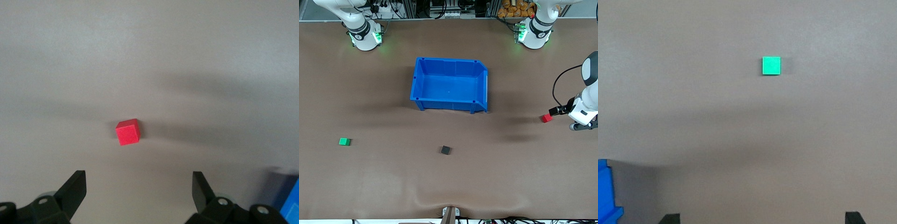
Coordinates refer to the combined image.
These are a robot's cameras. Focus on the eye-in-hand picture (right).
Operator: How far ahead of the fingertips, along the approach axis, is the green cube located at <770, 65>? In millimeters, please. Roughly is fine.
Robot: 416 millimetres or so.
